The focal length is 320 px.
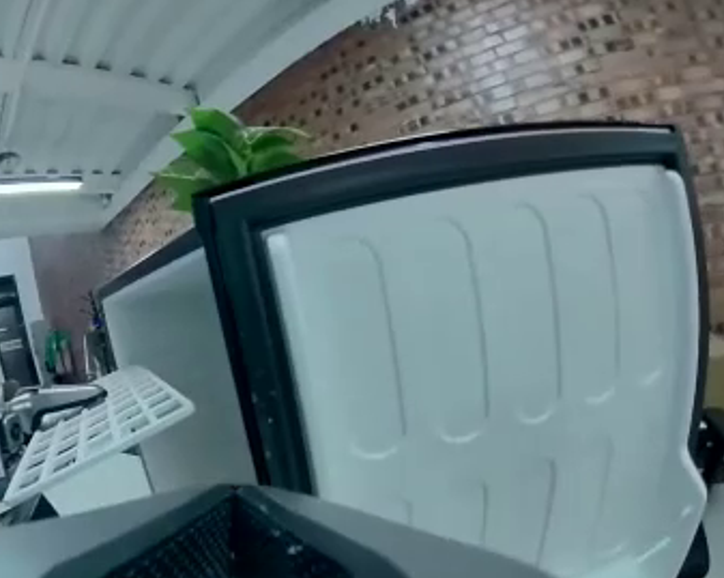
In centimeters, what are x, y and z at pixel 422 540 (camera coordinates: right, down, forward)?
(1.9, 6.0, 7.1)

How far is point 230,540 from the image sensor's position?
3.22 inches

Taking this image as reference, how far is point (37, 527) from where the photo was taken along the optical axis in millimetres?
39

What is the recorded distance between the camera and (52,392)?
22.5 centimetres

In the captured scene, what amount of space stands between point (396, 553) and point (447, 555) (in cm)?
1.2

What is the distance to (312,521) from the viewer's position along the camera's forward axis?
7.6 cm

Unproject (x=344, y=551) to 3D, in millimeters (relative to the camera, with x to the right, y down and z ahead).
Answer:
(0, 60, 64)

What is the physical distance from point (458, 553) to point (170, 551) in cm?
6.9

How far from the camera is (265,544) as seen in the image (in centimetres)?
7.5

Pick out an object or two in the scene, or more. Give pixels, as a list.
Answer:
- shelf (95, 424)

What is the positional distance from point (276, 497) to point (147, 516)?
4.0cm

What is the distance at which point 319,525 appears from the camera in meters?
0.074

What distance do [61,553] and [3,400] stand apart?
341mm

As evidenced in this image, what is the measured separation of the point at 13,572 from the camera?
0.024 meters

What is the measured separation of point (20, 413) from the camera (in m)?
0.191
